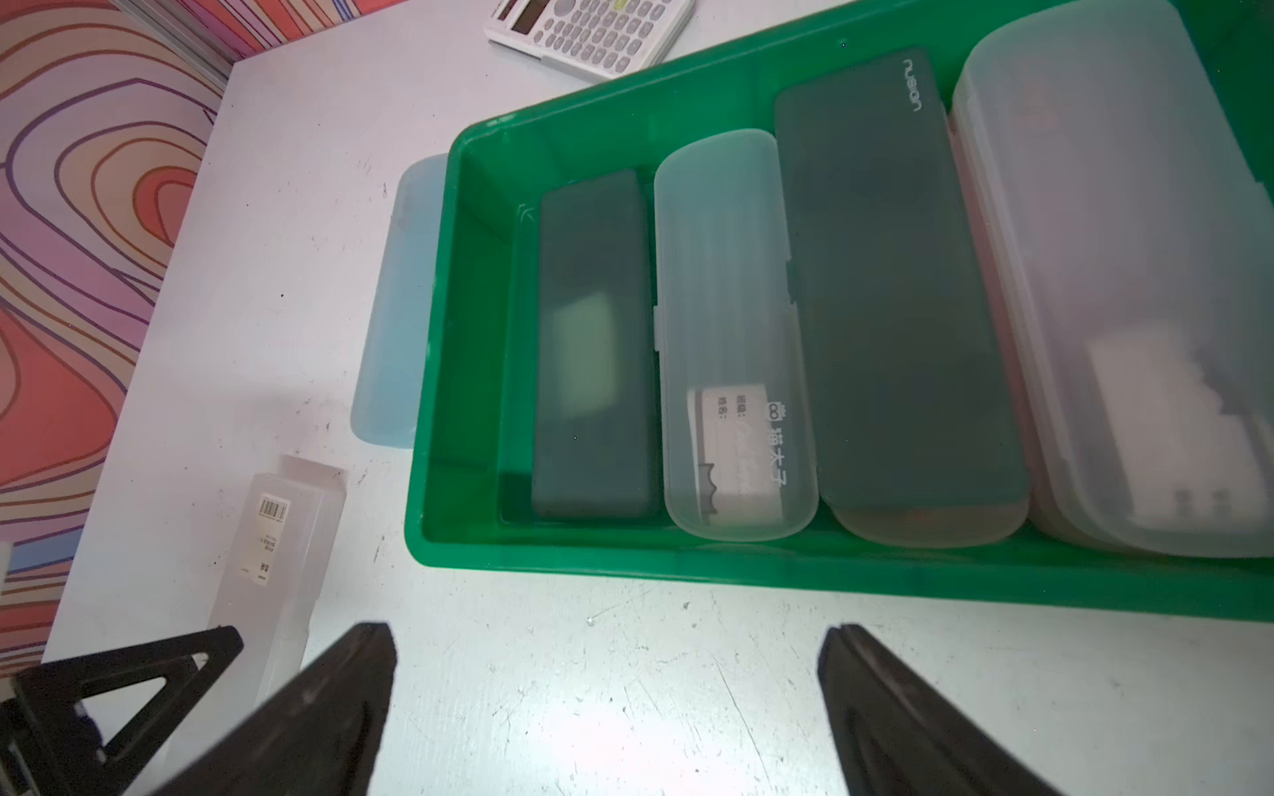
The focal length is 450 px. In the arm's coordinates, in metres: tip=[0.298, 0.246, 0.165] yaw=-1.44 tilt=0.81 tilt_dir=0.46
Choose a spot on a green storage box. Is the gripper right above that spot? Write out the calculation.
Green storage box: at (612, 128)
Spot straight below the gripper: (719, 586)
Offset right in the image: about -0.044 m
Offset up in the image: about 0.247 m
Image right, in the arm's axes = (cos(yaw), sin(yaw)) = (cos(-1.44), sin(-1.44)) = (0.130, -0.991)
Image up, in the arm's axes = (-sin(yaw), cos(yaw)) = (0.991, 0.130)
Move = offset right * image right + offset up * image up = -0.044 * (0.130, -0.991) + 0.247 * (0.991, 0.130) = (0.239, 0.076) m
New position = tip + move = (0.298, 0.246) + (0.239, 0.076) = (0.537, 0.322) m
Length of the move = sqrt(0.239^2 + 0.076^2) = 0.251 m
Lined up (within 0.02 m)? 0.251 >= 0.02, so no
